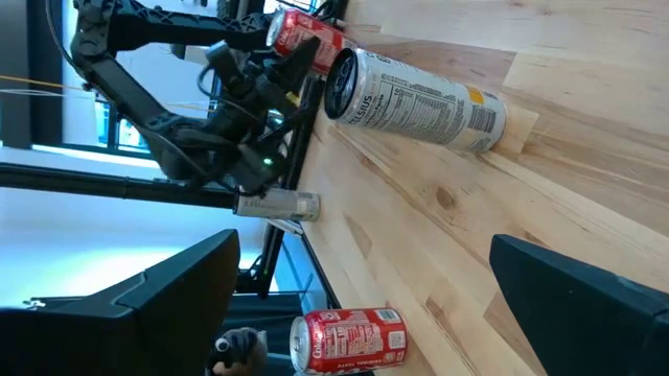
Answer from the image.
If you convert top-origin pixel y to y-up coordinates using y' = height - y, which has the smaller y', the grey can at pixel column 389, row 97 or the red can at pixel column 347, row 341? the red can
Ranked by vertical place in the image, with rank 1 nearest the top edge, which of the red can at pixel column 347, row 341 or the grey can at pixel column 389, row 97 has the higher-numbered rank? the red can
